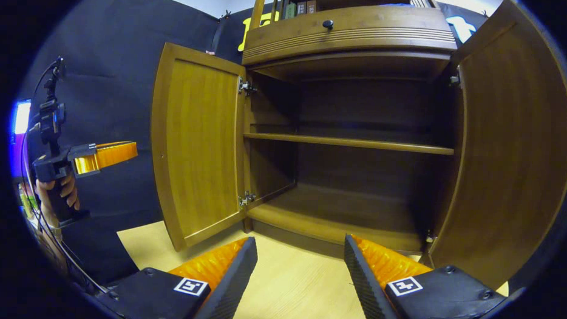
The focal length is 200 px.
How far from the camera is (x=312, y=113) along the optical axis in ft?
2.328

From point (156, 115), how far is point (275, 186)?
49.3cm

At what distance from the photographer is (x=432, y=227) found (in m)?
0.311

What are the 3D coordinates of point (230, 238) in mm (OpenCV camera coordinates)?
(-182, 304, 597)

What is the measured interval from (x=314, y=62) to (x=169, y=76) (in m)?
0.337

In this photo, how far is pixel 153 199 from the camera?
2.835 ft

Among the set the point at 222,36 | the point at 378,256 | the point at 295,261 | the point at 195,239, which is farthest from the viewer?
the point at 222,36

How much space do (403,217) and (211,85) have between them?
68.5 centimetres

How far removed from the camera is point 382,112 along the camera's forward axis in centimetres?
57.3

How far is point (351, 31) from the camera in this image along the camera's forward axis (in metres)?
0.321

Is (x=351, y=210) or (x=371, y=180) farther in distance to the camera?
(x=371, y=180)

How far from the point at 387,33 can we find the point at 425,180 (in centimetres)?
56.2

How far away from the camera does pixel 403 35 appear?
0.854 feet

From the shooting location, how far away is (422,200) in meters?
0.567

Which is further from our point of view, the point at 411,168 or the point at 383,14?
the point at 411,168

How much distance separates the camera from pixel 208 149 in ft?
1.455

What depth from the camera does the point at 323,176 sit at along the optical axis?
0.774m

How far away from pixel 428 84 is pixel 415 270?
652 millimetres

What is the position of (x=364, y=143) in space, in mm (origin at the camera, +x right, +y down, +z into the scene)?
(161, -35, 362)

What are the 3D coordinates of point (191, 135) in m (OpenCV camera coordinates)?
(-0.205, -0.058, 0.395)

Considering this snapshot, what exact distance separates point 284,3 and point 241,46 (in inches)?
17.85

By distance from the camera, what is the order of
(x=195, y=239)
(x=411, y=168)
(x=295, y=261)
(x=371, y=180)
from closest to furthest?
(x=195, y=239) → (x=295, y=261) → (x=411, y=168) → (x=371, y=180)

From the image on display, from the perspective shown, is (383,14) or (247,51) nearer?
(383,14)
